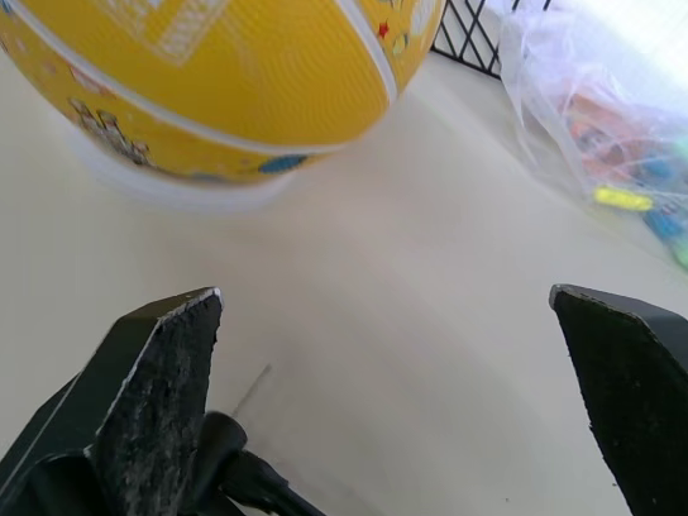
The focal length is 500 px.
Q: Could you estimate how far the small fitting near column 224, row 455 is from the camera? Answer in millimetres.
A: approximately 143 millimetres
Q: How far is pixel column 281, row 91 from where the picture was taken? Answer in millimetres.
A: approximately 147 millimetres
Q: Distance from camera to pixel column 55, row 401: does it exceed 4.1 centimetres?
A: yes
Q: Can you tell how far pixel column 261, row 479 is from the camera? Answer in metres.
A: approximately 0.143 metres
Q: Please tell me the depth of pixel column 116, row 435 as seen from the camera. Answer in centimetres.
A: approximately 5.9 centimetres
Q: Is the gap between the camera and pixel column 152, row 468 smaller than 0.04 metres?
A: no
